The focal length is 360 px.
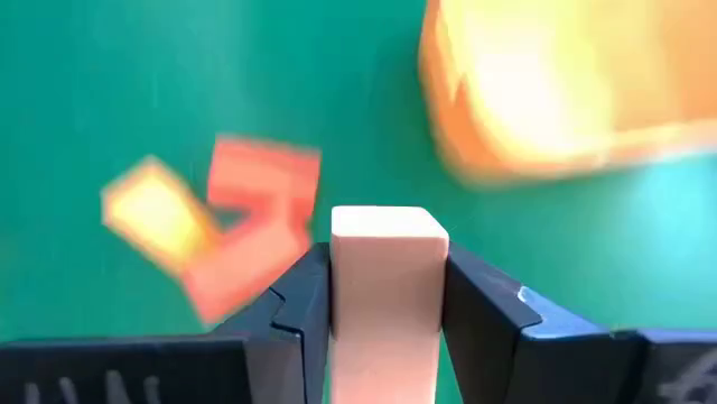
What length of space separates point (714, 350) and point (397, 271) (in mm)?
59

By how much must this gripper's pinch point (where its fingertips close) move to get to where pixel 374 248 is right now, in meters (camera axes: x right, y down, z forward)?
(-0.006, -0.007, -0.023)

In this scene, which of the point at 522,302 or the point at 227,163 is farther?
the point at 227,163

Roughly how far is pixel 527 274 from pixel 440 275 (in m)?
0.170

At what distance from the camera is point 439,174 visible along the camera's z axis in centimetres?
24.0

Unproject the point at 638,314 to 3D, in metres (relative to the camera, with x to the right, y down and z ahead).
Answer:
(0.184, 0.076, 0.234)

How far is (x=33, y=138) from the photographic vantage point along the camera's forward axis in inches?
8.40

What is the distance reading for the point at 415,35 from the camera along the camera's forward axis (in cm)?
26.2

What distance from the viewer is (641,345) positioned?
4.0 cm

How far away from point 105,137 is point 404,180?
0.186m

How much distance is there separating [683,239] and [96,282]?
1.239 ft

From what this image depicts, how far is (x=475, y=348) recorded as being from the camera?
0.258 feet

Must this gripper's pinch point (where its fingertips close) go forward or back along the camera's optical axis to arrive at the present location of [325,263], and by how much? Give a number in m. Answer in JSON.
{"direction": "back", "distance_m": 0.019}

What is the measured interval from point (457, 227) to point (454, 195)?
0.068 feet

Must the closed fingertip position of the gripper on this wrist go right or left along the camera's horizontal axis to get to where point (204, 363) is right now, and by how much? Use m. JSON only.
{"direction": "left", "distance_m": 0.025}

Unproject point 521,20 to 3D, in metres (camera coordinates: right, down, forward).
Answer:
(0.120, -0.129, 0.261)

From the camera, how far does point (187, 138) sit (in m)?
0.225

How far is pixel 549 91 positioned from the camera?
0.857ft

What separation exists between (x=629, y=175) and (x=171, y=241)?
0.305 metres

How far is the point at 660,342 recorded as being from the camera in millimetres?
37

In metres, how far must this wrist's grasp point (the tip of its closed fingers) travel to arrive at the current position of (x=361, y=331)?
0.026

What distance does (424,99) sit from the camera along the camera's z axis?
0.251m

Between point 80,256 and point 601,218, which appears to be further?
point 601,218

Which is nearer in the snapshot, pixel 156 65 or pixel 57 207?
pixel 57 207

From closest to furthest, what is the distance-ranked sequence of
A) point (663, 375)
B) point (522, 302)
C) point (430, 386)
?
point (663, 375) < point (522, 302) < point (430, 386)

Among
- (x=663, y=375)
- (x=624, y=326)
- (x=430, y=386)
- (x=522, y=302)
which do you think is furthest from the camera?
(x=624, y=326)

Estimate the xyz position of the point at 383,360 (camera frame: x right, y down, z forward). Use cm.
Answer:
(0.7, 4.1, 9.2)
